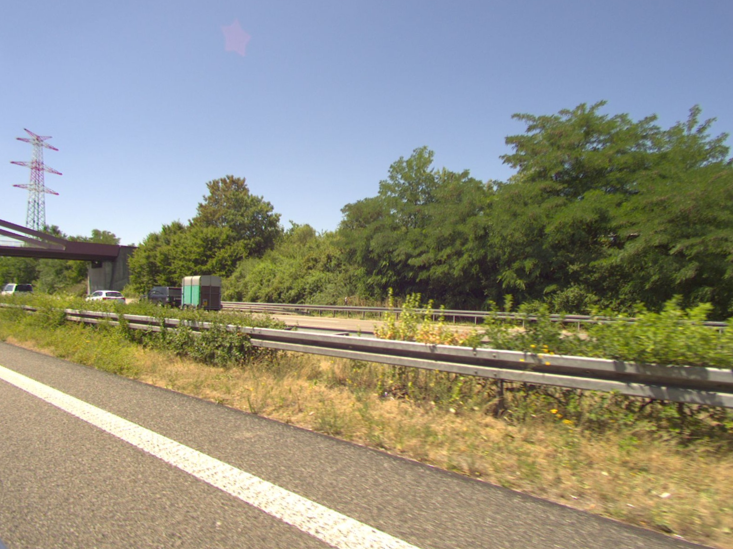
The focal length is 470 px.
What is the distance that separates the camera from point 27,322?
14.7m

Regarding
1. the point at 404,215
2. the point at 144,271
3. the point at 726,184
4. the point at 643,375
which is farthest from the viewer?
the point at 144,271

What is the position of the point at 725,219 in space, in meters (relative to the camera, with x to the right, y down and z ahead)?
(16.82, -2.50, 23.27)

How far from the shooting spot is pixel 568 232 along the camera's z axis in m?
24.8

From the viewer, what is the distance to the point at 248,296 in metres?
41.1

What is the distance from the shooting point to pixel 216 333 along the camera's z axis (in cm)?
821

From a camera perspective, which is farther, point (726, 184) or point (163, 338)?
point (726, 184)

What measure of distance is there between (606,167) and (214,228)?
129 feet

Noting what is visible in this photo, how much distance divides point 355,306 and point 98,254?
4425 cm

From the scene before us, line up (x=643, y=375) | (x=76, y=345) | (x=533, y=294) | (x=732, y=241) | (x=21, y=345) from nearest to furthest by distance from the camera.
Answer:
1. (x=643, y=375)
2. (x=76, y=345)
3. (x=21, y=345)
4. (x=732, y=241)
5. (x=533, y=294)

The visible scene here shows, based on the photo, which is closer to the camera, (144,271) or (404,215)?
(404,215)

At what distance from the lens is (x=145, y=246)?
60215 millimetres

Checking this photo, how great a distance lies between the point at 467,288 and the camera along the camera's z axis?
28.2 meters

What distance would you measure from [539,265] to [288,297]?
20219 mm

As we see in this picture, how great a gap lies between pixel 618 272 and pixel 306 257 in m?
27.0

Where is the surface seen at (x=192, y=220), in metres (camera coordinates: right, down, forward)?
(-21.07, -6.36, 56.23)

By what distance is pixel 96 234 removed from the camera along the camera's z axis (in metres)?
76.9

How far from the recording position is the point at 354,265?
3659 centimetres

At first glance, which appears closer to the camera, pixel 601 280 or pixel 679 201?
pixel 679 201

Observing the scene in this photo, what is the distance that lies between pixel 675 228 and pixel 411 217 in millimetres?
17757

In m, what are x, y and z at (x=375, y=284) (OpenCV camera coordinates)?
(0.62, 0.72, 34.84)

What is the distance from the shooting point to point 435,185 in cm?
3253

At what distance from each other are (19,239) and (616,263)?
62104mm
